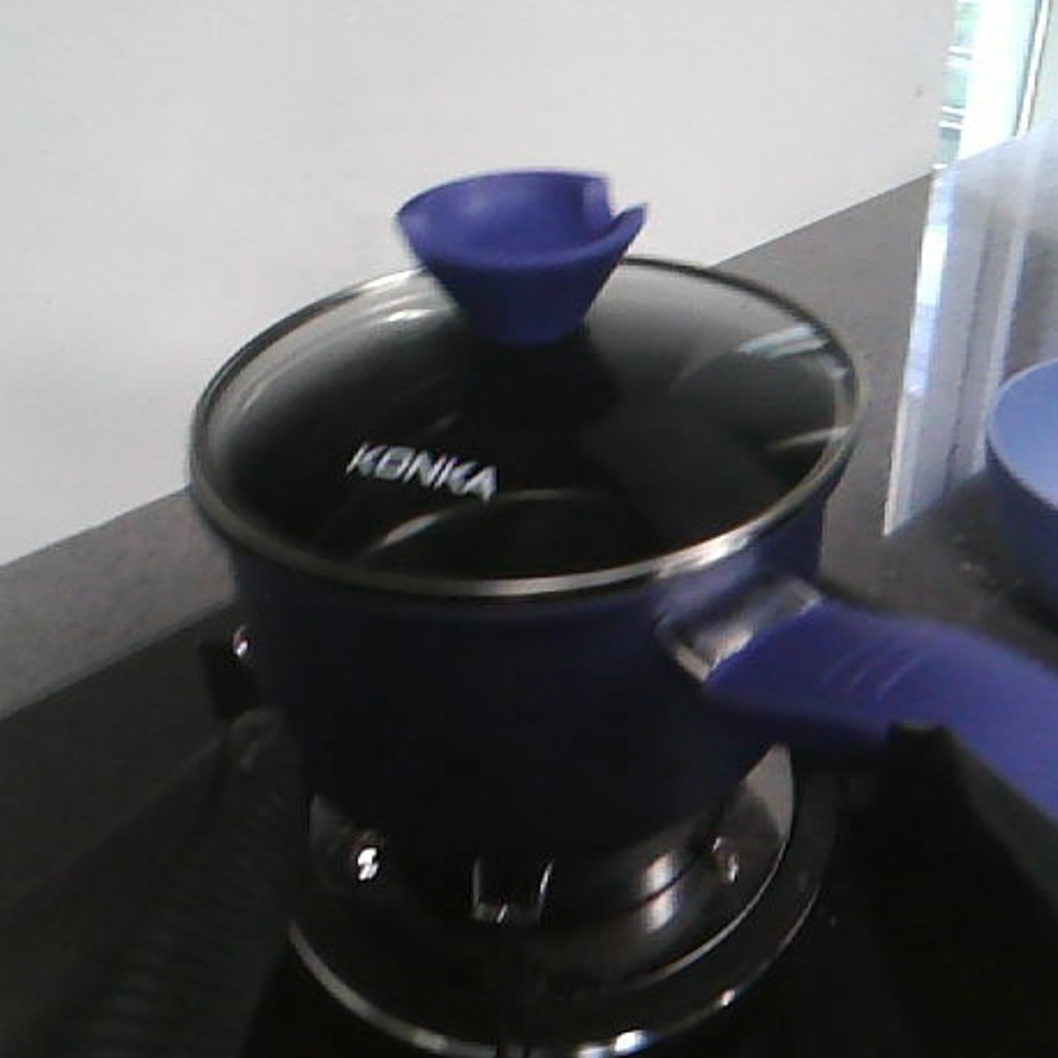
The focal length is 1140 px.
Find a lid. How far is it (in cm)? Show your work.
Location: (384, 449)
Edge pixels: (195, 448), (855, 413)
Span in pixels = sqrt((855 - 195)^2 + (448 - 413)^2) = 661 px
Real span ≈ 16.1 cm
Depth = focal length * real span / span in pixels = 1140 * 16.1 / 661 = 27.8 cm
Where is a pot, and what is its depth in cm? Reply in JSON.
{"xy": [511, 483], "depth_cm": 25.5}
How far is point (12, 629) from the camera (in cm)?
45.5
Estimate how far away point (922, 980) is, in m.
0.09
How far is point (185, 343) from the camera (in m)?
0.51
